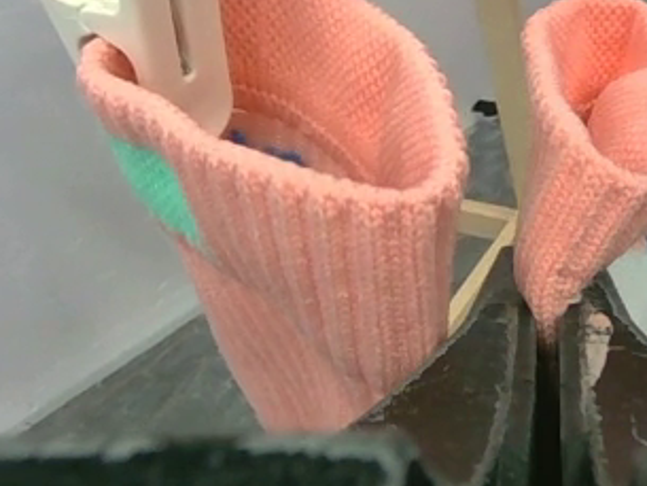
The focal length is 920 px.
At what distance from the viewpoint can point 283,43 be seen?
0.472 feet

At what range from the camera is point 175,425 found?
2.036 feet

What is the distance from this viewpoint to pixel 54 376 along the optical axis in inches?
26.85

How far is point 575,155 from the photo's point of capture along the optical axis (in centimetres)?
10.5

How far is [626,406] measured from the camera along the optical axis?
8.2 cm

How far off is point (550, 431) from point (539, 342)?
0.053 ft

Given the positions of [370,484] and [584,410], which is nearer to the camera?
[370,484]

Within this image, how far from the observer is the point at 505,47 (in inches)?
20.91

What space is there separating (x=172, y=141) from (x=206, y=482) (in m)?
0.091

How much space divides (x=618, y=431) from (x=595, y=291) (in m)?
0.042

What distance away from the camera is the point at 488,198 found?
2.286 feet

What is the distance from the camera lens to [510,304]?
116 mm

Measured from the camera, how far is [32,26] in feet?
1.936

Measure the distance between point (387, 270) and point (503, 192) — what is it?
596mm

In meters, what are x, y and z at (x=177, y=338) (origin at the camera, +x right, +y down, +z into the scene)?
(-0.094, 0.064, 0.684)

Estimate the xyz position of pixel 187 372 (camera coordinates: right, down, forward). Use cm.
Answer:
(-8.3, 8.3, 65.6)

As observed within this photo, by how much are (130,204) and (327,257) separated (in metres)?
0.564

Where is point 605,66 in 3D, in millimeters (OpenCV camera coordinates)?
(48, -30, 150)

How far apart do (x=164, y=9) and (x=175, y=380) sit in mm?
538
